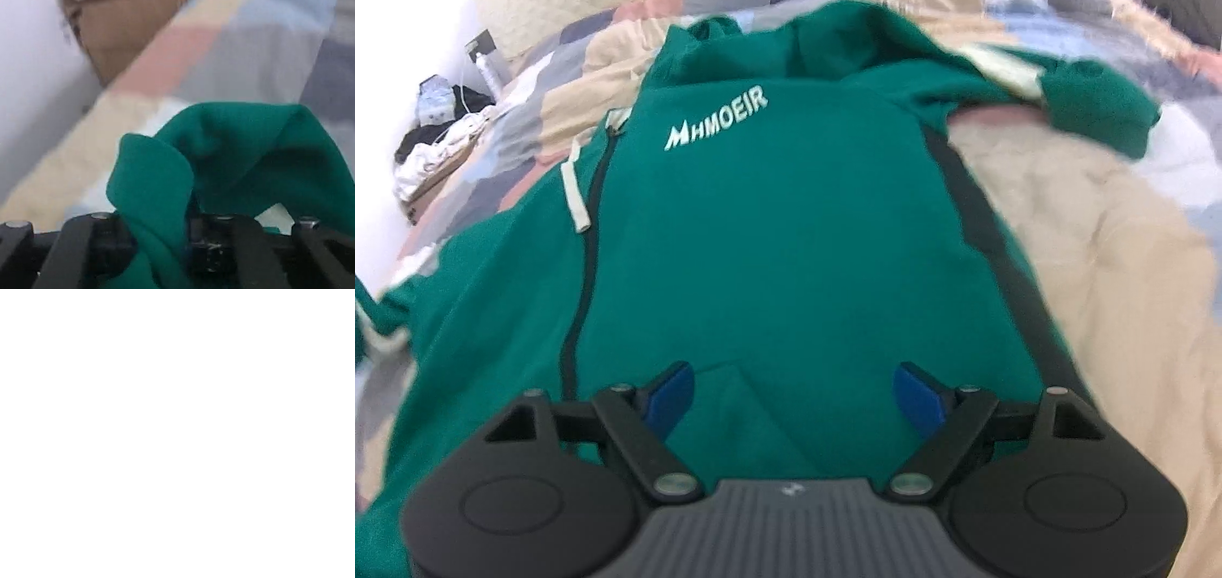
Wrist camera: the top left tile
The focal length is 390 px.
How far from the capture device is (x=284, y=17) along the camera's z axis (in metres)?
0.587

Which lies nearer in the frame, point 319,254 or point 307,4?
point 319,254

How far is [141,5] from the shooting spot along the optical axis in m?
0.931

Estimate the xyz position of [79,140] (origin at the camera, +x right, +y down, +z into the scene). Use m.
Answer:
(-0.130, -0.005, 0.506)

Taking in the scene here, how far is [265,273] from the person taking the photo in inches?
2.99

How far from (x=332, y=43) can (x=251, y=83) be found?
14.3 cm

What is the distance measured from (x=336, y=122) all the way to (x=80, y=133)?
326 mm

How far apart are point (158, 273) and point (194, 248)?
12 mm

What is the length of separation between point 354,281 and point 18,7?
3.393ft

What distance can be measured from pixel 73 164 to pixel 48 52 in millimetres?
661

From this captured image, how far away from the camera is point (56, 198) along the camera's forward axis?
1.430 ft

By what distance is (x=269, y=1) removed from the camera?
25.38 inches

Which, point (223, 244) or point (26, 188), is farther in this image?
point (26, 188)

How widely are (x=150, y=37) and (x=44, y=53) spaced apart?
12.00 inches

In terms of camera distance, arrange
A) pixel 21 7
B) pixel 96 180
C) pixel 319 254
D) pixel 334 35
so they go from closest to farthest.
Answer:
1. pixel 319 254
2. pixel 96 180
3. pixel 334 35
4. pixel 21 7

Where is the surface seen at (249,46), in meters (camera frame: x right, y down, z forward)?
(0.106, -0.142, 0.552)

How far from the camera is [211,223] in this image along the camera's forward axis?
0.348 ft

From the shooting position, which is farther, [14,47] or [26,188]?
[14,47]

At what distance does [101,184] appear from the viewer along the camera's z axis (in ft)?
1.420

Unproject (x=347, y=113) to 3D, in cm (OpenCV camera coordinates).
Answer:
(19.1, -3.3, 40.7)

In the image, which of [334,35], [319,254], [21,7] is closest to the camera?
[319,254]

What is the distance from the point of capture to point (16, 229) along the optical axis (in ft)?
0.306

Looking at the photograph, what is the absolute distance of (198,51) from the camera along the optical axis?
579 millimetres
